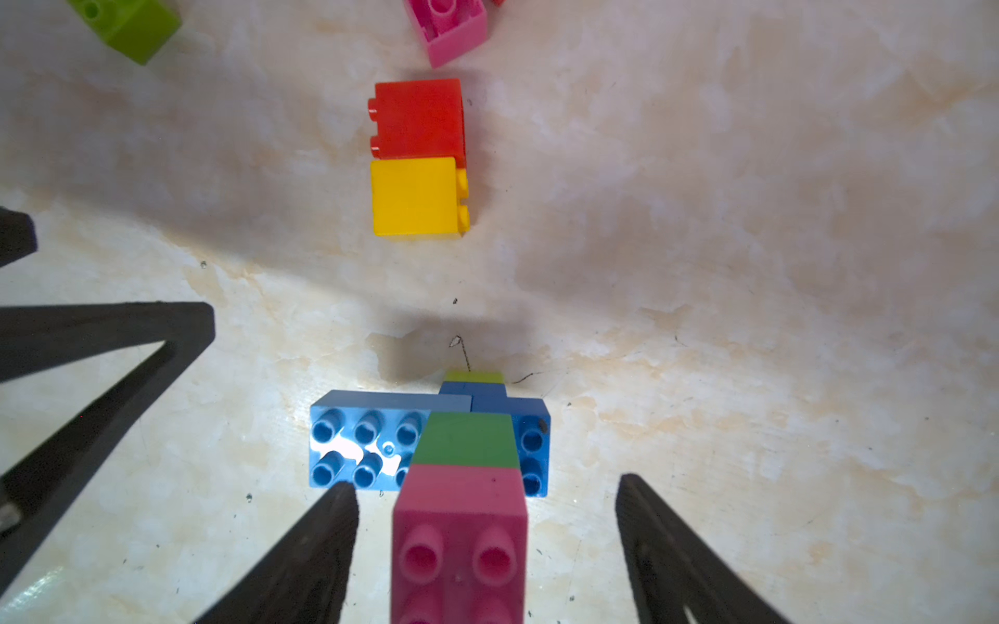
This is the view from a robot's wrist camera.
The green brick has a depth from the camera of eleven centimetres.
